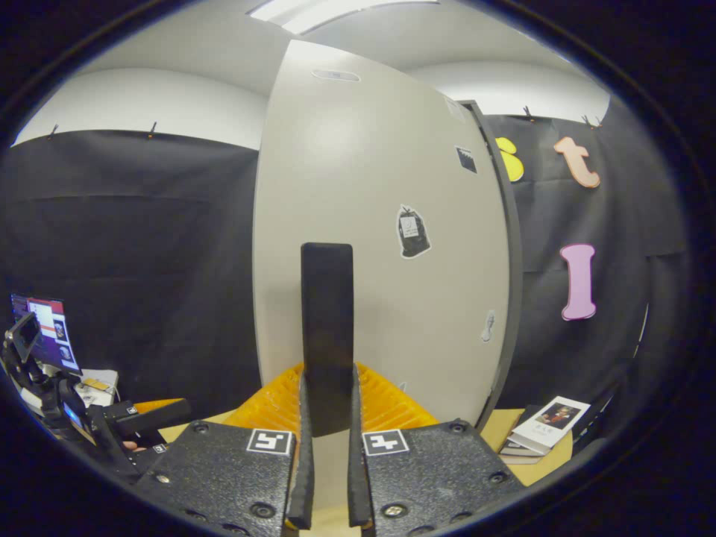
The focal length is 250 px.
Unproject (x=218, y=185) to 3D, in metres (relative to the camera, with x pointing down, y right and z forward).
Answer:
(-0.381, -0.541, 0.772)

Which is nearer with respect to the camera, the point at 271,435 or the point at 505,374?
the point at 271,435

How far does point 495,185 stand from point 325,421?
38.8 cm

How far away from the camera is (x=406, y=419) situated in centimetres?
7.8

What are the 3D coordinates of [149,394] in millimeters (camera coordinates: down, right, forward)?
(460, -651, 433)

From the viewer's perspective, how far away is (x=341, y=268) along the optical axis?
0.442ft

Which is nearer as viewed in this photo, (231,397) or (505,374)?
(505,374)

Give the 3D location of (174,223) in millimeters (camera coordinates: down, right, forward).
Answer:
(-181, -610, 617)

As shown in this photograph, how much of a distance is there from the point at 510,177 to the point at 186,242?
3.883 ft

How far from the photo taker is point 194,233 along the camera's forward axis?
675mm

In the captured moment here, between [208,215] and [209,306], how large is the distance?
37.6 cm

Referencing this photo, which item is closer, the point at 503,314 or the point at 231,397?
the point at 503,314

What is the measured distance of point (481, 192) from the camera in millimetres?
273

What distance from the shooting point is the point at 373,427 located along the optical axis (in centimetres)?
7.4

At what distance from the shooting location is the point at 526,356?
0.622 metres

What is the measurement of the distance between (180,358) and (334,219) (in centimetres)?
76.7

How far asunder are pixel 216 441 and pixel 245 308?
2.810 ft

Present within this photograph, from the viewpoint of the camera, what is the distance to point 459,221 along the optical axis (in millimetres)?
238

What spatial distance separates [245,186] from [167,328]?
2.311ft

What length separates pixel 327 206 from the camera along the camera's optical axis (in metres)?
0.164

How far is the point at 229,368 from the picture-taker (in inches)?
27.70

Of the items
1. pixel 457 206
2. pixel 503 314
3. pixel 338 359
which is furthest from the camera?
pixel 503 314

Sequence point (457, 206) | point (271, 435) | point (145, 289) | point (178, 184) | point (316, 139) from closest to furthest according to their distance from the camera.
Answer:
point (271, 435)
point (316, 139)
point (457, 206)
point (145, 289)
point (178, 184)
